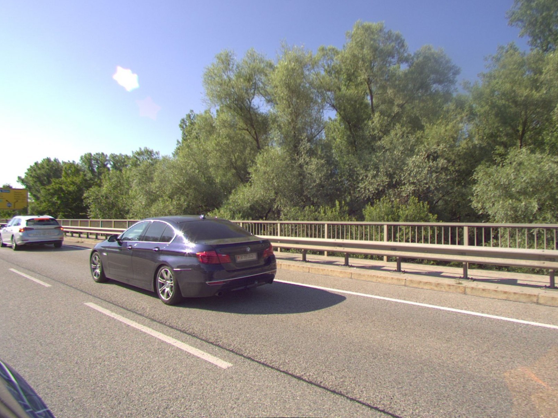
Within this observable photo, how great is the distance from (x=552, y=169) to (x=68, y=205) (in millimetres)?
50456

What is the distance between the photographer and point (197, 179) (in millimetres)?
23179

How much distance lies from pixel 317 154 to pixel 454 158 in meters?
8.85

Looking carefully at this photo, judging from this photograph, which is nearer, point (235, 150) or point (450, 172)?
point (450, 172)

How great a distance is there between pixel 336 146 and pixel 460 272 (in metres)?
16.2

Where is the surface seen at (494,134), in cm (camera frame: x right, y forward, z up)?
(1554, 2461, 523)

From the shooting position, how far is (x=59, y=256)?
45.9 ft

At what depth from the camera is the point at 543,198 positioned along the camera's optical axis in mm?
12459

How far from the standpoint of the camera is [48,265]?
1127 centimetres

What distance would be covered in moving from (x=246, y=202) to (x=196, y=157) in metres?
6.46

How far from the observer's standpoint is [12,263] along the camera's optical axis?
1188cm

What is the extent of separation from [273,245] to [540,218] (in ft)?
39.4

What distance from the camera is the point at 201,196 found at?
2328cm

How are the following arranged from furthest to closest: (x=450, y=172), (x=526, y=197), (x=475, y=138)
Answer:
(x=450, y=172)
(x=475, y=138)
(x=526, y=197)

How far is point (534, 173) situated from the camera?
40.5ft

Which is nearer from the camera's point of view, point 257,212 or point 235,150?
point 257,212

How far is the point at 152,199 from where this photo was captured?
2478 centimetres

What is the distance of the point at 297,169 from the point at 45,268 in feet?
46.7

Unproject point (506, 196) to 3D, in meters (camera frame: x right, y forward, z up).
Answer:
(9.10, 13.64, 0.49)

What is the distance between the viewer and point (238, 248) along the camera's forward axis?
17.1 feet

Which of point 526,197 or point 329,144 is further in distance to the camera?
point 329,144

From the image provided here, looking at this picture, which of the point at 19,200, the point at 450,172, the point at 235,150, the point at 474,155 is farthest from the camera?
the point at 19,200

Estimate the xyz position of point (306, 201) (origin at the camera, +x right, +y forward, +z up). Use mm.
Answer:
(1878, 23855, 511)
